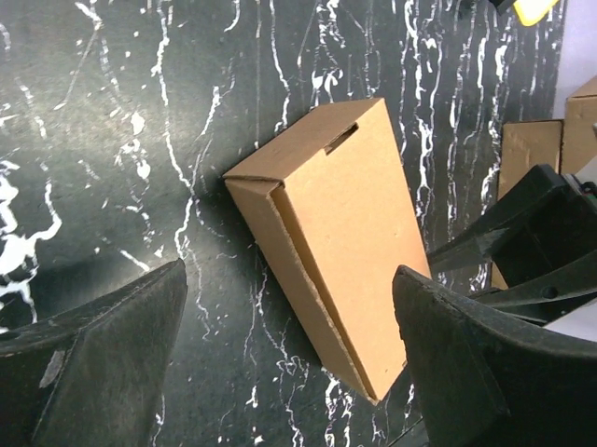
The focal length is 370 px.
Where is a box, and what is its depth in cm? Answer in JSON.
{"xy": [322, 197], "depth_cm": 18.5}
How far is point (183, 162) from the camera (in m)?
0.19
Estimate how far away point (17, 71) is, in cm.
14.0
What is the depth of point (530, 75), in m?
0.50
